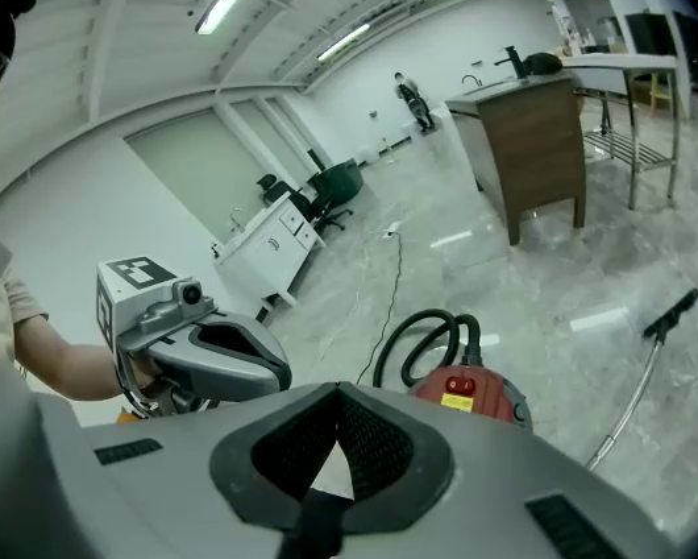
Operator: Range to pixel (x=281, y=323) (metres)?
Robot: The camera is 1.79 m from pixel (x=281, y=323).
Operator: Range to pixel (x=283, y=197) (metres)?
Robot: The camera is 2.02 m from pixel (x=283, y=197).
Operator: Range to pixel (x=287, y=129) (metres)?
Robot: The camera is 3.20 m from pixel (x=287, y=129).
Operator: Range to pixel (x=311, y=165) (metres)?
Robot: The camera is 3.59 m from pixel (x=311, y=165).
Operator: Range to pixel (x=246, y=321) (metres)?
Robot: The camera is 0.18 m from pixel (x=246, y=321).
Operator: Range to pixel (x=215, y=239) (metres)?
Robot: The camera is 1.75 m from pixel (x=215, y=239).
